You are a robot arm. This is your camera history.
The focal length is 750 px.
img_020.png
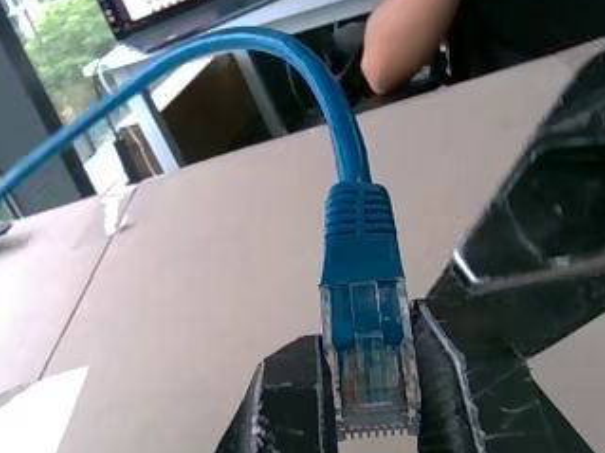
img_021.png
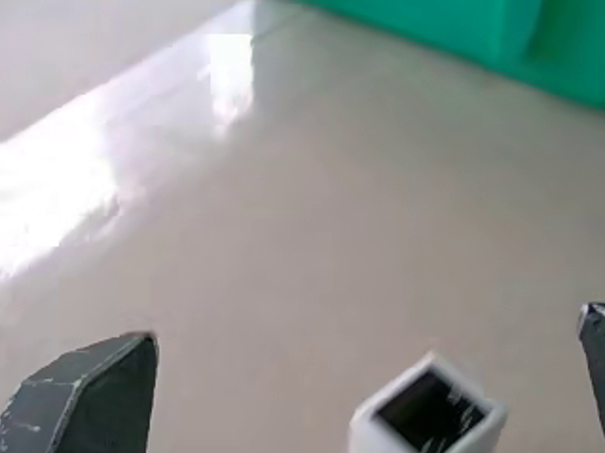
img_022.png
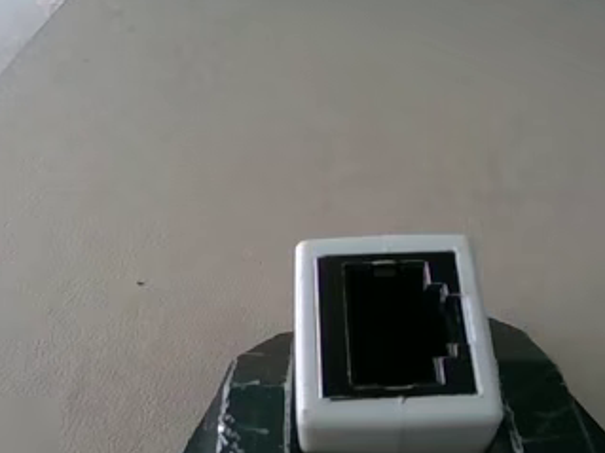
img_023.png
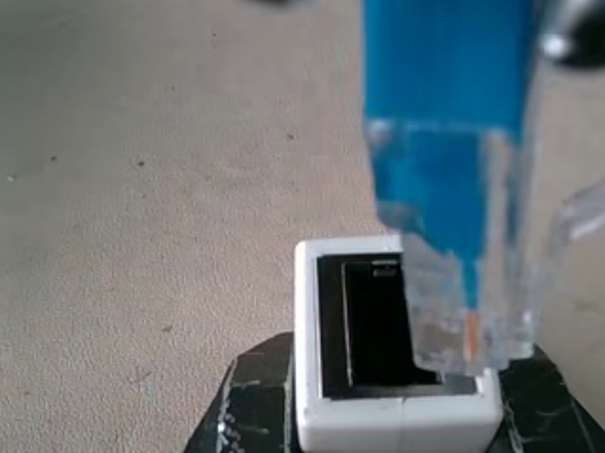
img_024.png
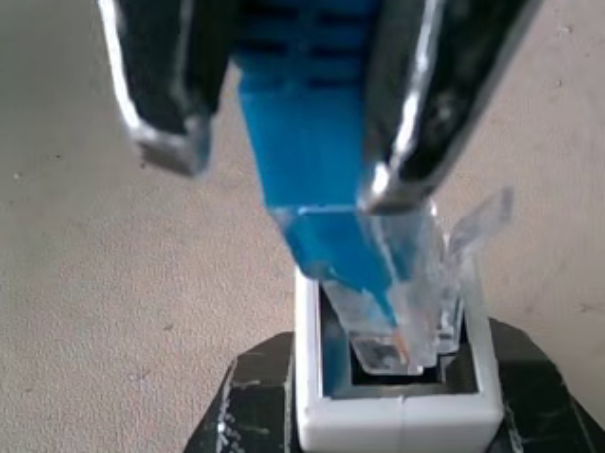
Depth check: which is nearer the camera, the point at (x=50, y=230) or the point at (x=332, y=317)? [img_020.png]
point at (x=332, y=317)
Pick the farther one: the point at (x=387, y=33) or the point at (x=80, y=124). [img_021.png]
point at (x=387, y=33)
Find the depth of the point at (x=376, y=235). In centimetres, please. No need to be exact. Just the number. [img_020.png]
10
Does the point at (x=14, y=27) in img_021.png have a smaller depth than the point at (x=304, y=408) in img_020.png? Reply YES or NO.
NO
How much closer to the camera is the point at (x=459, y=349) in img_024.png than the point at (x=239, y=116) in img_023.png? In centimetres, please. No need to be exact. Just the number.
6
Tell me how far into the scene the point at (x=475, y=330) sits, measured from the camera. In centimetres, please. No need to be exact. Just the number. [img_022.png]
7
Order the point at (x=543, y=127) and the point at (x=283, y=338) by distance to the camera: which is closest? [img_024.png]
point at (x=283, y=338)
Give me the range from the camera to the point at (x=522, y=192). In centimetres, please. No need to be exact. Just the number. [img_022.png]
12
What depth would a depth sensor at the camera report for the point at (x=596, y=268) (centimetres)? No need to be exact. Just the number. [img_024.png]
11
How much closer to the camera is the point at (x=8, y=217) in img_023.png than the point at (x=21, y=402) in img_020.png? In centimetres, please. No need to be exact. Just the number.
27
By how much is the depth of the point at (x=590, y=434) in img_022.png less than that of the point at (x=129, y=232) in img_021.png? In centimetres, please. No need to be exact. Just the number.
13
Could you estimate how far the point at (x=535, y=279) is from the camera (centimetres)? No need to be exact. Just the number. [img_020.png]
9
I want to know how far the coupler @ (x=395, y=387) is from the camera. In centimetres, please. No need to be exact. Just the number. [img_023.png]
7
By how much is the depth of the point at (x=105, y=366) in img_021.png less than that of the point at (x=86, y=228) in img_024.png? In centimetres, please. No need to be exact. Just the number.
3
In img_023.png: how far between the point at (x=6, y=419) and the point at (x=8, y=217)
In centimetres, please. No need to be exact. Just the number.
4
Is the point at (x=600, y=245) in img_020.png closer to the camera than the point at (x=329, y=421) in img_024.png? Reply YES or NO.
NO
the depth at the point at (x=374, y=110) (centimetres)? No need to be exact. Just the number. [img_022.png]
14
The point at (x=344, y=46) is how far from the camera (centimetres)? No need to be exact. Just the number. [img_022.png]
15
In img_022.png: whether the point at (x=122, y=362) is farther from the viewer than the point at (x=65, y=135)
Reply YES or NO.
NO
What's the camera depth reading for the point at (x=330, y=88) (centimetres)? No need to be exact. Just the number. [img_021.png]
25
